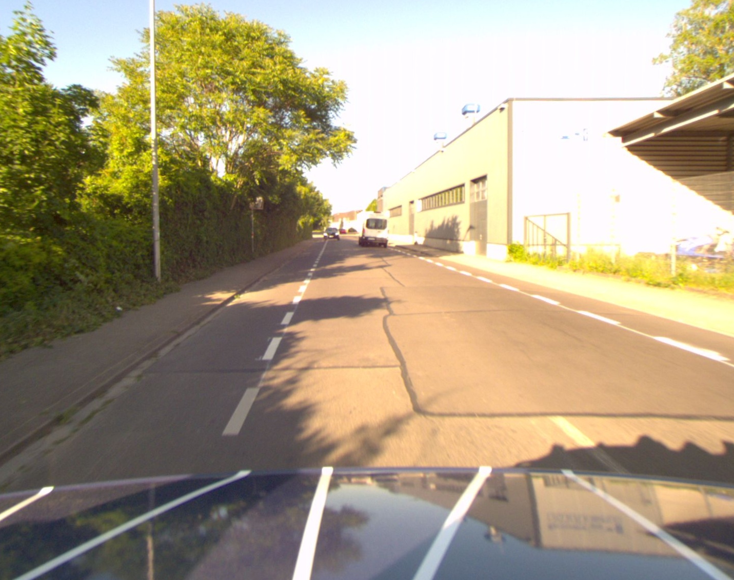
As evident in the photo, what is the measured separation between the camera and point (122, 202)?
1127 centimetres

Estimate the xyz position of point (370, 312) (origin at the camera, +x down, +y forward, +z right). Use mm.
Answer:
(370, 8532, 6)

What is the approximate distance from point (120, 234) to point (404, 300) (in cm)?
633

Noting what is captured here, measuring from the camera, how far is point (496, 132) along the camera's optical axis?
73.4 feet

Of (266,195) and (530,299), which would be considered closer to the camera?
(530,299)

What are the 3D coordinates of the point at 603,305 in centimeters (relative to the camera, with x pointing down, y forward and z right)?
(25, 980, 462)

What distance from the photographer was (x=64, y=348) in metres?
6.06

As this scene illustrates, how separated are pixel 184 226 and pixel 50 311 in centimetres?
658

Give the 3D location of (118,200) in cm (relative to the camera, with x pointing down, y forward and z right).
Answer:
(-233, 1155, -655)

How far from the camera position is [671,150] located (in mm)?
16952

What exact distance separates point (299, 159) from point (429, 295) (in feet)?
24.7

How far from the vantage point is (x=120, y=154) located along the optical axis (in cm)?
1182

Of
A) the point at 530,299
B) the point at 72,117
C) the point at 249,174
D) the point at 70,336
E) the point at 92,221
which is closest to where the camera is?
the point at 70,336

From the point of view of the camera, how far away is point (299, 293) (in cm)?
1167

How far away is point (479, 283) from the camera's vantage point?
1300cm

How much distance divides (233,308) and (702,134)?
17176mm

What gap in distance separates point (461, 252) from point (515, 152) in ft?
30.2

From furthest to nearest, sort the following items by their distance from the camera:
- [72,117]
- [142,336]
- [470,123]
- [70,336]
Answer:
[470,123] → [72,117] → [142,336] → [70,336]

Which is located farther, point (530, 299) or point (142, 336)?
point (530, 299)

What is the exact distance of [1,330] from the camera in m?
5.68

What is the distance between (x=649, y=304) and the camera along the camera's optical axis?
9988 millimetres

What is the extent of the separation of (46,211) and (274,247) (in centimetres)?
2196

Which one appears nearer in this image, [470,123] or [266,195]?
[266,195]
